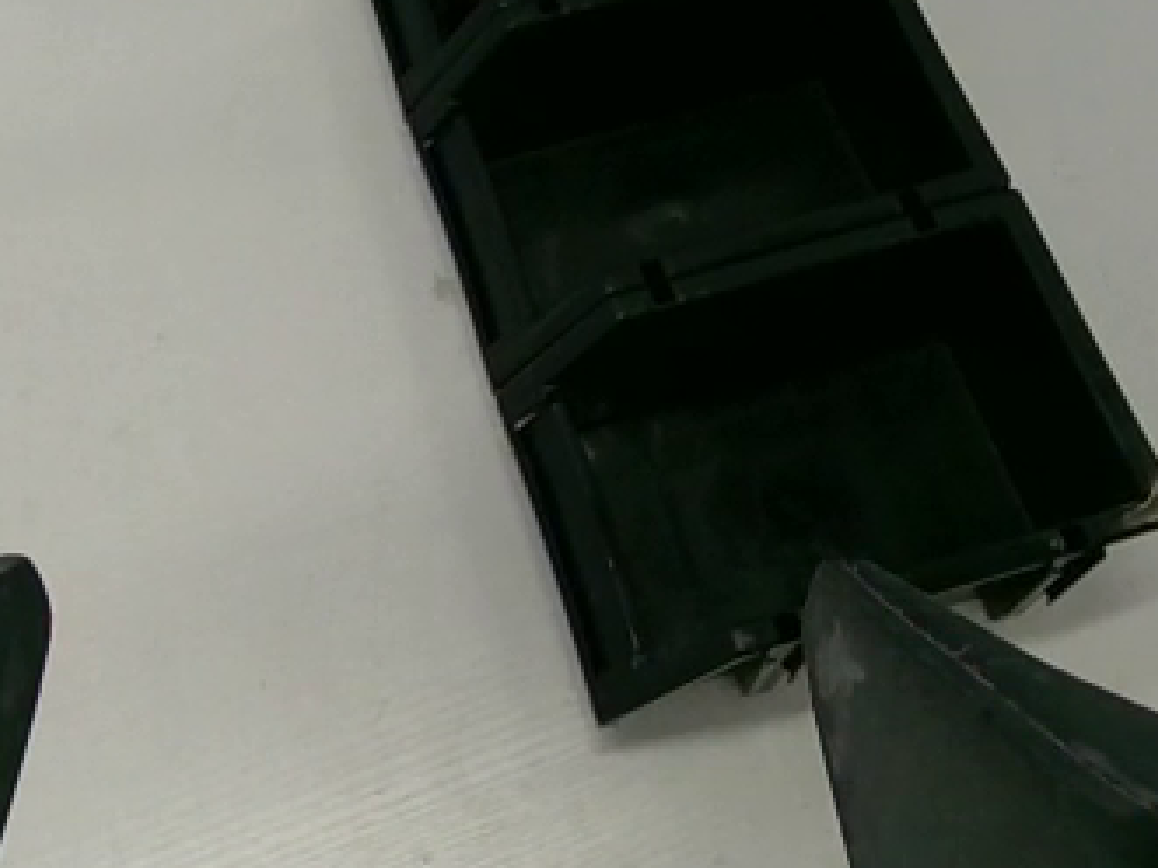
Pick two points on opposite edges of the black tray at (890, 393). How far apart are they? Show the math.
Physical span ~ 18.1 cm
Edges: (542, 525), (1105, 370)
Apparent span = sqrt((1105 - 542)**2 + (525 - 370)**2) = 584 px
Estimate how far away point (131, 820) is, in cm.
44.9
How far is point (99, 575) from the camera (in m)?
0.485
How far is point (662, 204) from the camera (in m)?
0.530
